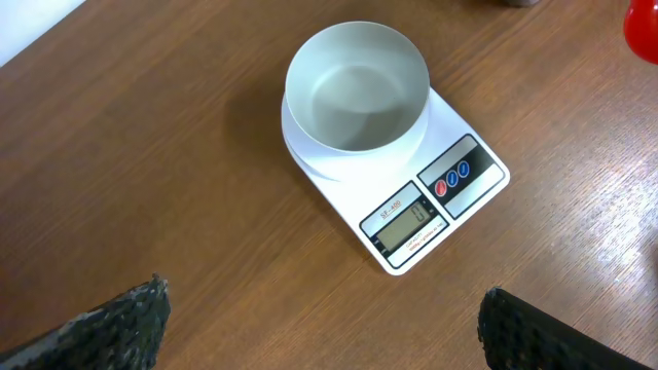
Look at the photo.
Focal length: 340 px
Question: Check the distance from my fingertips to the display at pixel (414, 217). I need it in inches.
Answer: 9.3 in

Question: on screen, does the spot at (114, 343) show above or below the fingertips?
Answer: below

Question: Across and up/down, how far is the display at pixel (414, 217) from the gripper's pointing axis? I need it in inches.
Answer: right by 3.2 in, then down by 3.7 in

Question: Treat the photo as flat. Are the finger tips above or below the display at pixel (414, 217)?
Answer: below

